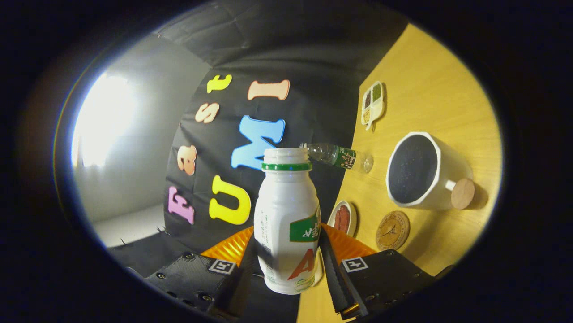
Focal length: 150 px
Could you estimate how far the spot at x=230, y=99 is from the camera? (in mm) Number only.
840
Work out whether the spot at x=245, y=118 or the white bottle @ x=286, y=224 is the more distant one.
spot at x=245, y=118
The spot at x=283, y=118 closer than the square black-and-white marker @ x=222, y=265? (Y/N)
N.
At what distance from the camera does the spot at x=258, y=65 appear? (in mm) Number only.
754
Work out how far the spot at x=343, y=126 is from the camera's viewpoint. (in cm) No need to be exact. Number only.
74
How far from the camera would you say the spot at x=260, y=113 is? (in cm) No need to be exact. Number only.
81
